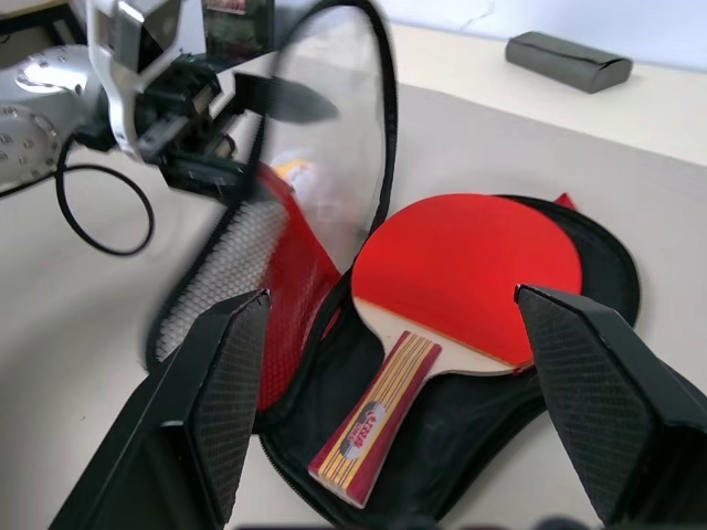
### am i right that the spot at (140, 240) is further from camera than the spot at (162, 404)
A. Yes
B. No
A

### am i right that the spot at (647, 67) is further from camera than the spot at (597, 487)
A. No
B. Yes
B

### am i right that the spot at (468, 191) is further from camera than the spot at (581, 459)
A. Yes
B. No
A

